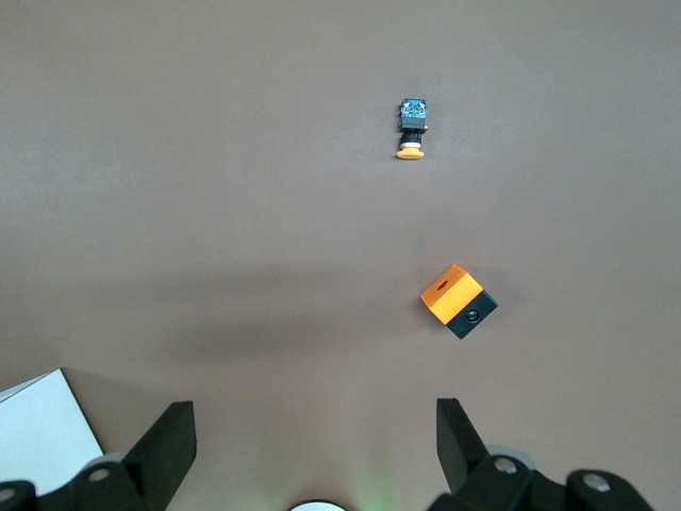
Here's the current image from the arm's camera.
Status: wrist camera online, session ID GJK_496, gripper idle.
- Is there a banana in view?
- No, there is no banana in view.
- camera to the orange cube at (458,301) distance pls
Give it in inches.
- Approx. 22.0 inches
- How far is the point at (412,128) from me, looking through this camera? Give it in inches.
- Approx. 22.4 inches
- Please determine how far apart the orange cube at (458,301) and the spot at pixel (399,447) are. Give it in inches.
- Approx. 11.3 inches
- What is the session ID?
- The session ID is GJK_496.
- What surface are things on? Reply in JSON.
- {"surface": "plain grey-beige surface"}
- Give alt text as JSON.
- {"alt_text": "A gripper above a plain surface with an orange and black block and a small blue, black and yellow part"}
